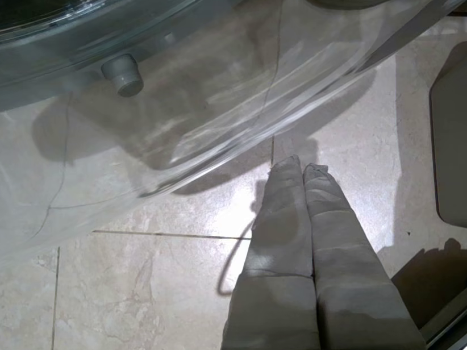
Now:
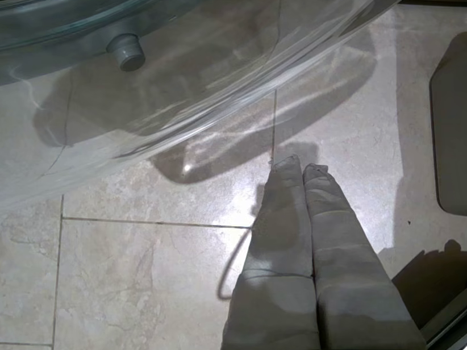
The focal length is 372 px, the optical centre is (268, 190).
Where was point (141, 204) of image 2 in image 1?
[140, 215]
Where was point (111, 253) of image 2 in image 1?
[110, 264]
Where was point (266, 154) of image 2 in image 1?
[266, 165]
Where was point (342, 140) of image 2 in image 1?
[341, 151]
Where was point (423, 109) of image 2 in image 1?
[423, 120]
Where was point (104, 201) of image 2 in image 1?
[103, 213]
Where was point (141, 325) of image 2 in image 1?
[140, 336]
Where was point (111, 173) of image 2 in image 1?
[110, 184]
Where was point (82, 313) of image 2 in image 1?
[81, 324]
